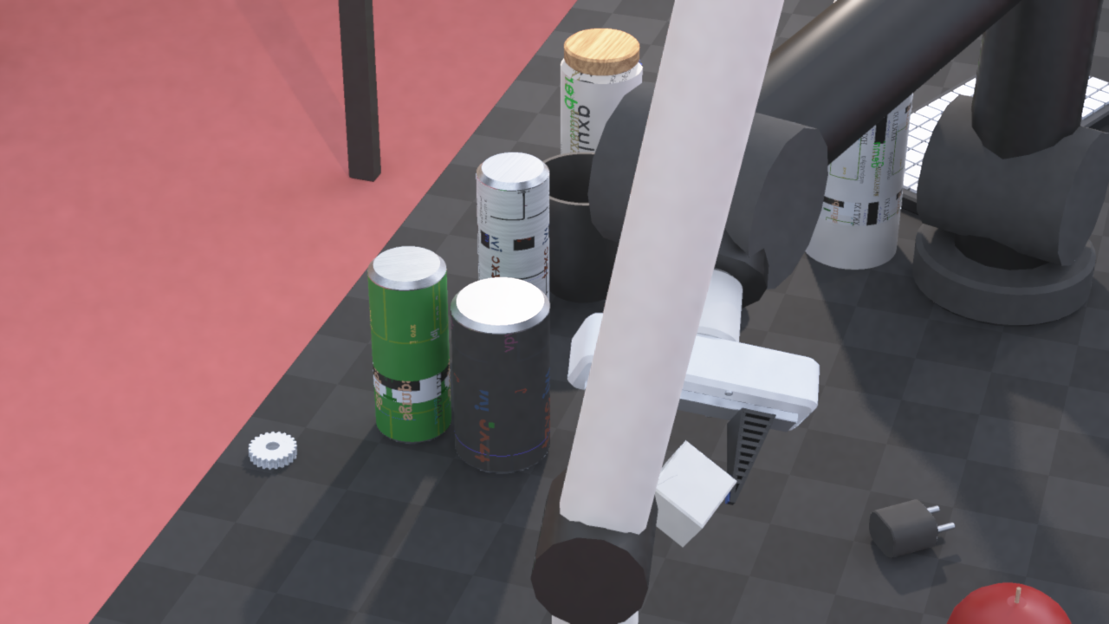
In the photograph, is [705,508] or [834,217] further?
[834,217]

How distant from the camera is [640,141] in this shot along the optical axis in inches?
49.90

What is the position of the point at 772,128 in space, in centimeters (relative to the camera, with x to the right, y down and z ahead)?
(13.2, -11.1, 125.3)

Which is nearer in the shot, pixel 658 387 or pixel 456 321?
pixel 658 387

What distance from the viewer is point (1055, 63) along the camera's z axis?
4.866ft

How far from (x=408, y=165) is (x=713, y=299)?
8.289ft

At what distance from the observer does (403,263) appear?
4.551 ft

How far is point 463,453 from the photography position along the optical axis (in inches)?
55.71

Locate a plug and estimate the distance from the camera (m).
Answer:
(905,528), 1.327 m

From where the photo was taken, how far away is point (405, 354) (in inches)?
54.93

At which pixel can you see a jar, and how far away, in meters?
(594, 84), 1.696 meters

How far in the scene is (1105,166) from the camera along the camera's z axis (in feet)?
5.127

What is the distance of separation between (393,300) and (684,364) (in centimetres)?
44.4

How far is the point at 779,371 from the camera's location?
4.036ft

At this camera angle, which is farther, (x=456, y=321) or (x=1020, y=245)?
(x=1020, y=245)

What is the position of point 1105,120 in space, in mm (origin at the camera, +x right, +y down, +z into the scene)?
(488, -170, 1830)

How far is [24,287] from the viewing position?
337.8 cm

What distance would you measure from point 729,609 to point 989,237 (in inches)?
16.48

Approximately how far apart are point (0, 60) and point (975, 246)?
291.4 cm
